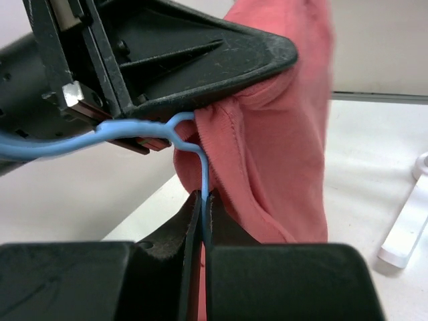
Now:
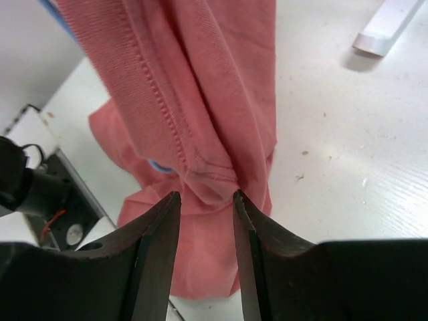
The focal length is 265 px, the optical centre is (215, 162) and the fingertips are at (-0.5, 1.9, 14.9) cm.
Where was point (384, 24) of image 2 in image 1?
[400, 242]
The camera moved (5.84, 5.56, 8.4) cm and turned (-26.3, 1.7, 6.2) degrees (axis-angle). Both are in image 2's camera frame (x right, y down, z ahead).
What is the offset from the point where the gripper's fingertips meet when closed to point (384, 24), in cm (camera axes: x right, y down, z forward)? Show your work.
Match in image 1: (400, 242)
Lens distortion: small
With the camera's turn undone = (400, 242) rotated by (26.3, -1.7, -6.2) degrees = (387, 98)
Shift in y = 98 - 24 = 74 px
Pixels from centre = 98 - 162 = -64 px
Depth = (focal length * move down - pixels from centre * move ahead) / shift = (265 * 5.56 - (-64) * 8.4) / 74 = (1473.4 - (-537.6)) / 74 = 2011 / 74 = 27.2 cm
Right of the camera ≈ 17.7 cm
Down from the camera ≈ -14.4 cm
From the fingertips = (right, down, depth) - fingertips = (17.7, -14.4, 27.2) - (-0.5, 1.9, 14.9) = (18.2, -16.3, 12.3) cm
Between the fingers? no
